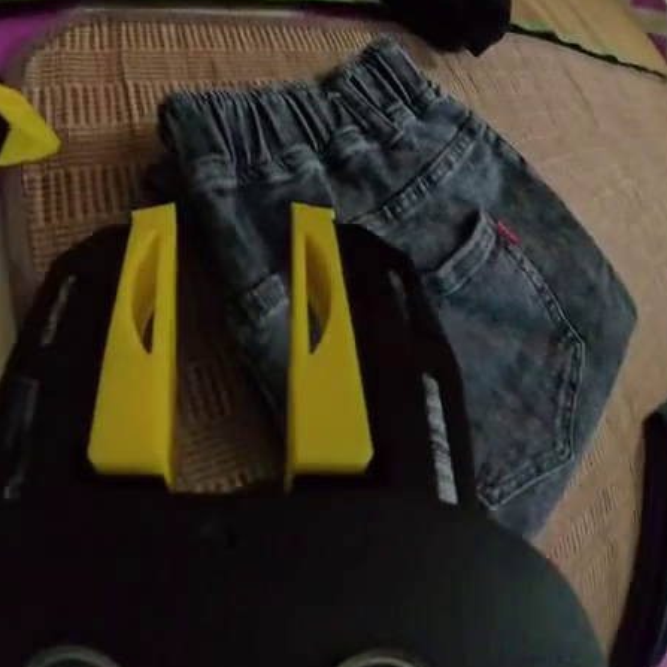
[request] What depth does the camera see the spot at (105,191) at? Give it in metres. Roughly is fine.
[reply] Around 0.24 metres.
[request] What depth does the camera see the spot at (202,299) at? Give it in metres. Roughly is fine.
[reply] Around 0.25 metres.
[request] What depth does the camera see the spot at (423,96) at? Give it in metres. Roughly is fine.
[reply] Around 0.32 metres.
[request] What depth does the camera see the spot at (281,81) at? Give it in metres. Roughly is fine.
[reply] Around 0.32 metres.
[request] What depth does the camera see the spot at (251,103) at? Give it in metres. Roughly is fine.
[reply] Around 0.24 metres.
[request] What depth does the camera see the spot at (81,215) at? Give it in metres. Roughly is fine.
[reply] Around 0.23 metres.
